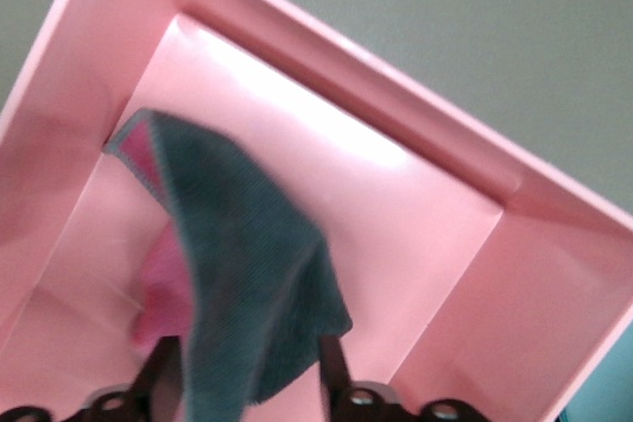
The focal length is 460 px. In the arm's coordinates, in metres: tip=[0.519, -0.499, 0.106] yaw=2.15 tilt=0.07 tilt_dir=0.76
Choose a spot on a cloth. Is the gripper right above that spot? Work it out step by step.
Cloth: pixel (266, 294)
Where the gripper would land: (255, 287)
Error right in the image ≈ 0.006 m
Error up in the image ≈ -0.004 m
Image right, in the arm's axes = (cos(yaw), sin(yaw)) = (cos(2.15), sin(2.15)) = (-0.547, 0.837)
Image up, in the arm's axes = (-sin(yaw), cos(yaw)) = (-0.837, -0.547)
Move = error right × image right + error up × image up = 0.006 × (-0.547, 0.837) + (-0.004) × (-0.837, -0.547) = (0.000, 0.007) m
New position = tip + move = (0.519, -0.499) + (0.000, 0.007) = (0.519, -0.492) m
Distance to move = √(0.000² + 0.007²) = 0.007 m
Lined up (within 0.02 m)? 0.007 < 0.02, so yes
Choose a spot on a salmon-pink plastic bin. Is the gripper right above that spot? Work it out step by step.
Salmon-pink plastic bin: pixel (493, 278)
Where the gripper would land: (255, 287)
Error right in the image ≈ 0.132 m
Error up in the image ≈ -0.010 m
Image right, in the arm's axes = (cos(yaw), sin(yaw)) = (cos(2.15), sin(2.15)) = (-0.547, 0.837)
Image up, in the arm's axes = (-sin(yaw), cos(yaw)) = (-0.837, -0.547)
Move = error right × image right + error up × image up = 0.132 × (-0.547, 0.837) + (-0.010) × (-0.837, -0.547) = (-0.064, 0.116) m
New position = tip + move = (0.519, -0.499) + (-0.064, 0.116) = (0.455, -0.383) m
Distance to move = √((-0.064)² + 0.116²) = 0.132 m
Lined up (within 0.02 m)? 0.132 ≥ 0.02, so no
